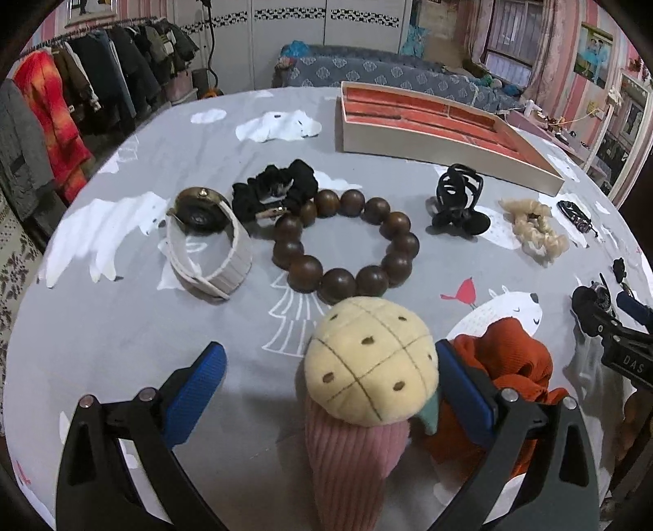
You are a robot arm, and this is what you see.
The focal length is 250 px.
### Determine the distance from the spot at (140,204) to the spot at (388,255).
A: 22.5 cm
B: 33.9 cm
A

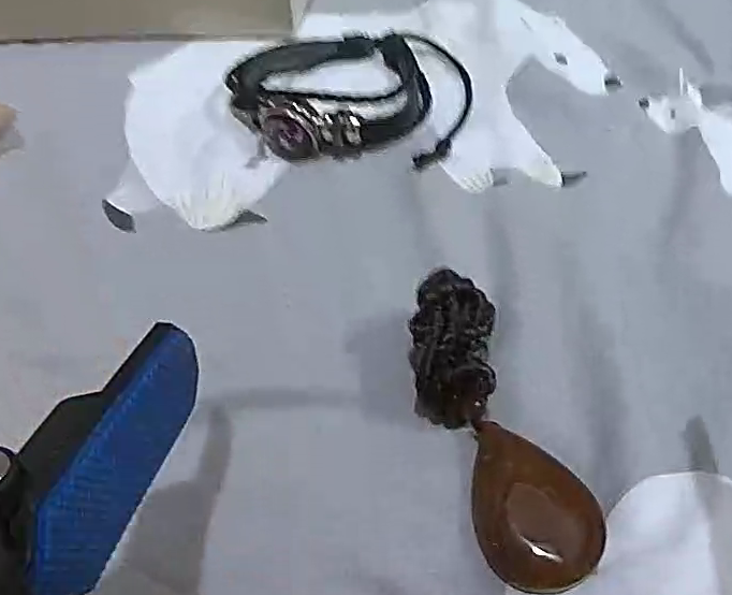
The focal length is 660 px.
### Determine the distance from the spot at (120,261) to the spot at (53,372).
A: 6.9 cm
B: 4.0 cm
B

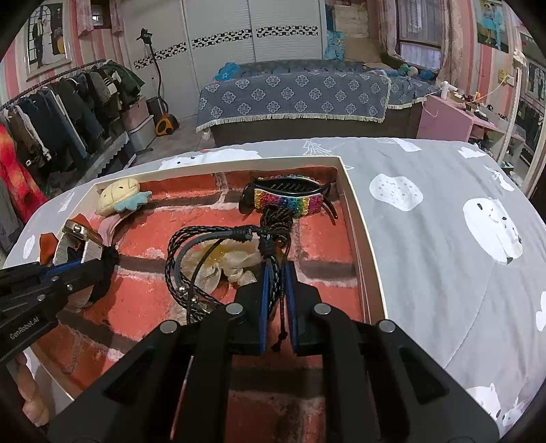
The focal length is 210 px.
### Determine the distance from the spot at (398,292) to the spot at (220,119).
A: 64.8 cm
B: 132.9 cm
B

